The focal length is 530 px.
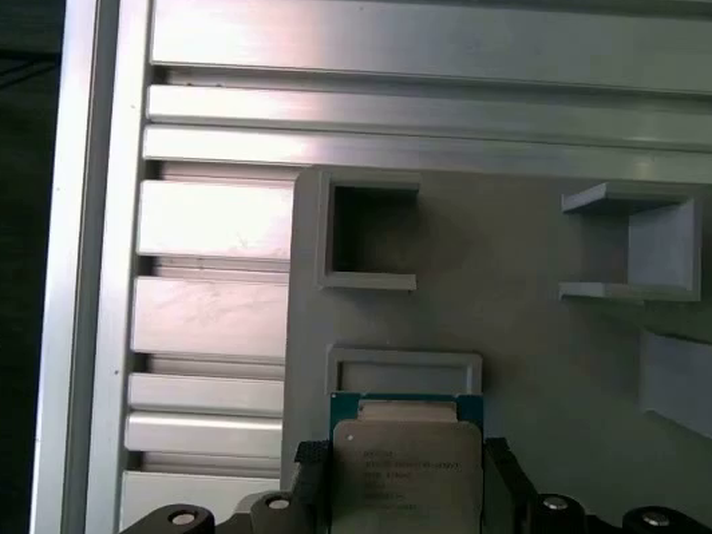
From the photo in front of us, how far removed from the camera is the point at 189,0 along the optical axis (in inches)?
8.75

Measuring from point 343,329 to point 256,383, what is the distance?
0.142 ft

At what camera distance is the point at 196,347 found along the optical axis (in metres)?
0.220

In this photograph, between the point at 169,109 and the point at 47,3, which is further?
the point at 47,3

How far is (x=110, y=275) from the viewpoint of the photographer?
0.222 m

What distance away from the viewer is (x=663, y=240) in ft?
0.604

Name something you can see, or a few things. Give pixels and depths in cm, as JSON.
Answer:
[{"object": "cpu", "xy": [407, 495], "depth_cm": 15.0}]

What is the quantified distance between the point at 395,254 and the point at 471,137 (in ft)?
0.196

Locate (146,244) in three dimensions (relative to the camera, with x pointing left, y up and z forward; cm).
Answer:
(8.6, 0.9, 22.1)

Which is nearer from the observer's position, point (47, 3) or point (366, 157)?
point (366, 157)

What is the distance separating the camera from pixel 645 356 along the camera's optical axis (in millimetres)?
207

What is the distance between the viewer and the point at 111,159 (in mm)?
222

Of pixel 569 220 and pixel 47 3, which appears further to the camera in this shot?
pixel 47 3

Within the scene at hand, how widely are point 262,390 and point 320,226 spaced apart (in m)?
0.082

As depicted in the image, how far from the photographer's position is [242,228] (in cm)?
22.1

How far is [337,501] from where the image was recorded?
15.1 centimetres

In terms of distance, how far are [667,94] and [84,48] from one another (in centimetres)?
24.6

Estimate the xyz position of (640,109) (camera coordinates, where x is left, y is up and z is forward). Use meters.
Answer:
(-0.120, 0.067, 0.217)
